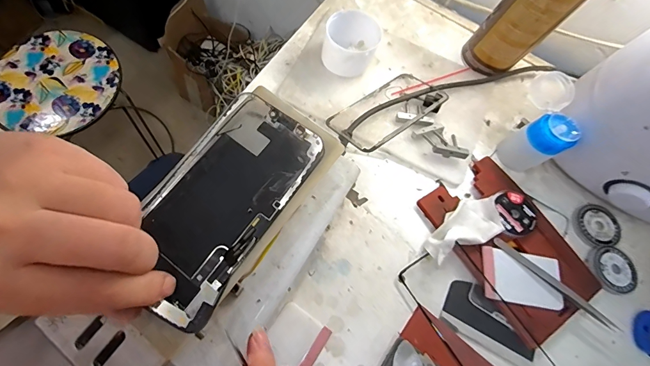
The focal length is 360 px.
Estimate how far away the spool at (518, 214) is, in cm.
39.2
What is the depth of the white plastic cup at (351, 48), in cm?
44.7
